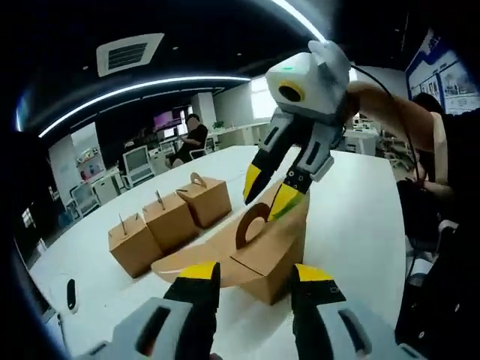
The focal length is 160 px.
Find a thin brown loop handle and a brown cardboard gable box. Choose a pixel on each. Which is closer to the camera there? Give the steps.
Thin brown loop handle: at (260, 210), depth ~ 19.4 cm
Brown cardboard gable box: at (257, 265), depth ~ 15.1 cm
Depths: 15.1 < 19.4
Closer to the camera: brown cardboard gable box
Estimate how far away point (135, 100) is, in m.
3.234
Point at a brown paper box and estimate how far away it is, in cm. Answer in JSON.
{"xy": [170, 224], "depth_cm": 28.7}
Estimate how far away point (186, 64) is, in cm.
243.5
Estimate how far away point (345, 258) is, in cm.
21.6
